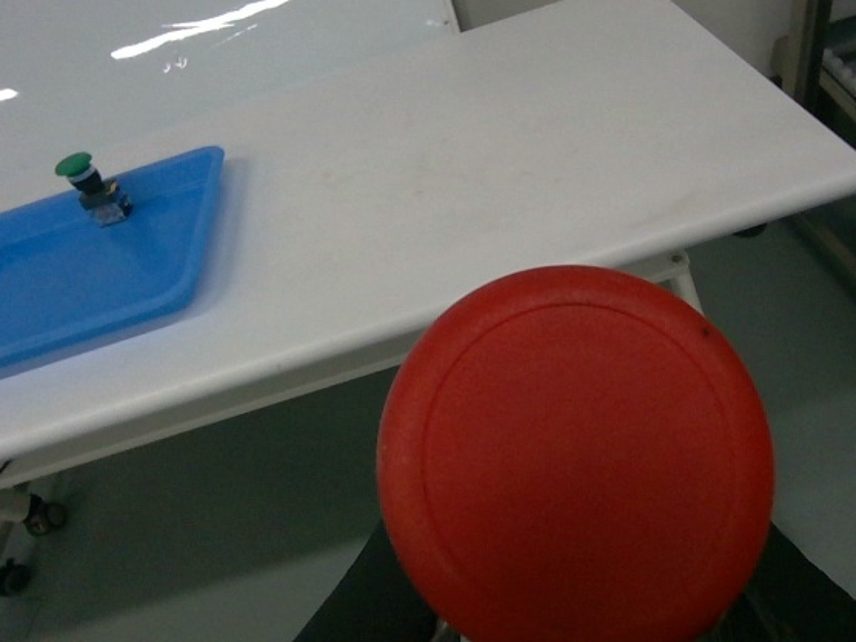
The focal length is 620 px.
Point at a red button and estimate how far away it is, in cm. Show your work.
Location: (575, 459)
Endpoints: (377, 454), (773, 454)
Size in pixels = 773 - 377 = 396 px
Actual size ≈ 4.0 cm
Depth = focal length · actual size / size in pixels = 620 · 4.0 / 396 = 6.3 cm
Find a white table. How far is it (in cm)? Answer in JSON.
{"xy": [496, 151], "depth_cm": 60.4}
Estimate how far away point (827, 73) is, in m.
1.23
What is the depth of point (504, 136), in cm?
61.9
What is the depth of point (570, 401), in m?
0.06
